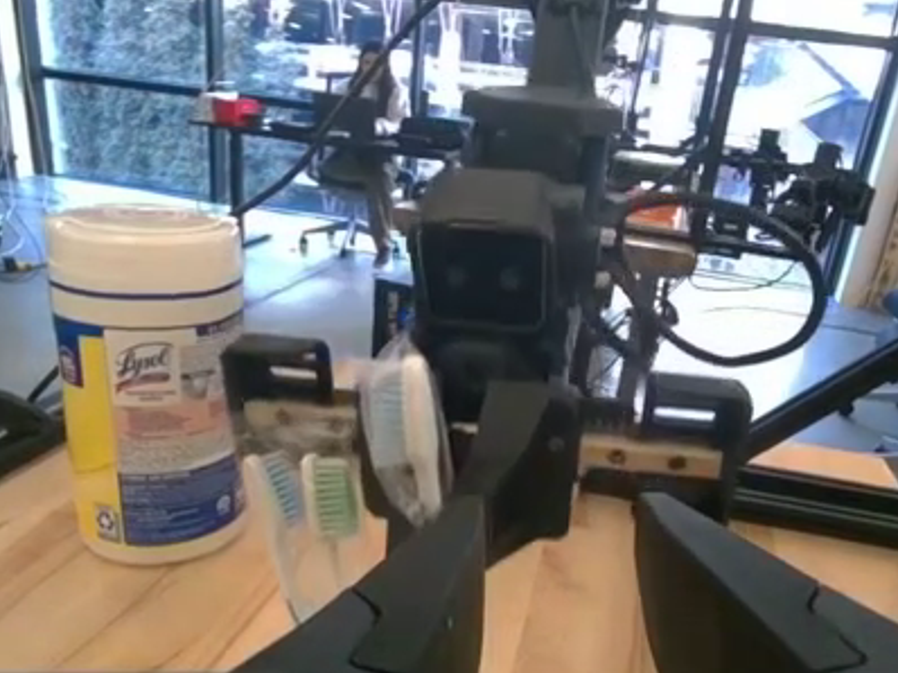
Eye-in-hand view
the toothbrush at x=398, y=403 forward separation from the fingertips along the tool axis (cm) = 9
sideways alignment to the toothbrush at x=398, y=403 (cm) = left by 4
